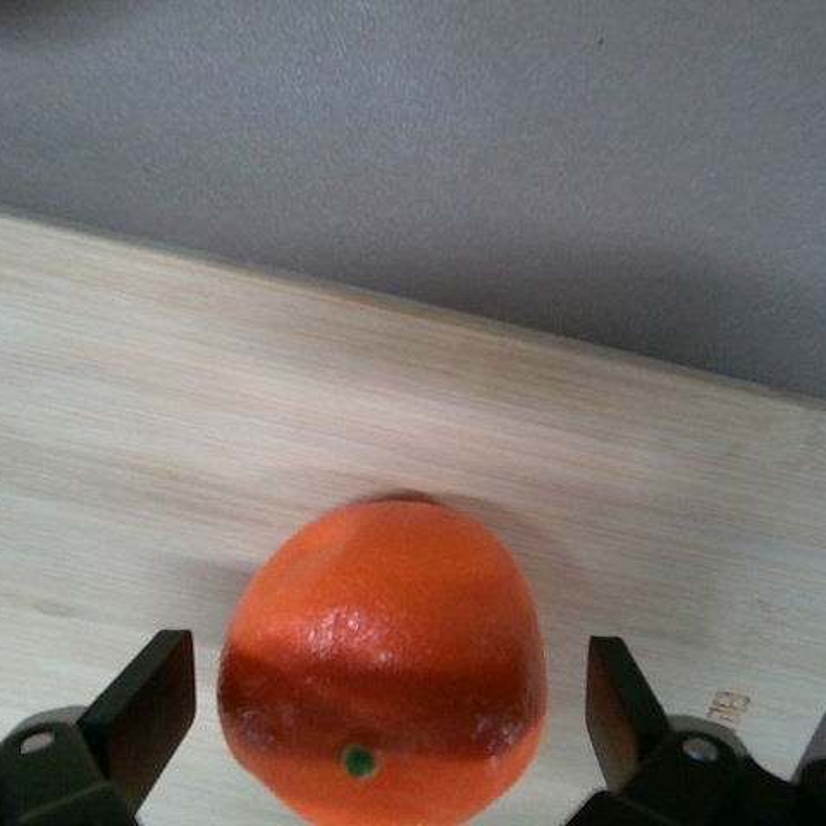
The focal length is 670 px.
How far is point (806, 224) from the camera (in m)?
0.16
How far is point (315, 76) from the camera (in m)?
0.16
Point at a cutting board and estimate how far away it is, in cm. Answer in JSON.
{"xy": [143, 413], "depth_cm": 17.2}
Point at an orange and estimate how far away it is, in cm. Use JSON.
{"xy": [384, 671], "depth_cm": 13.0}
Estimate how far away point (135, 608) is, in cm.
19.1
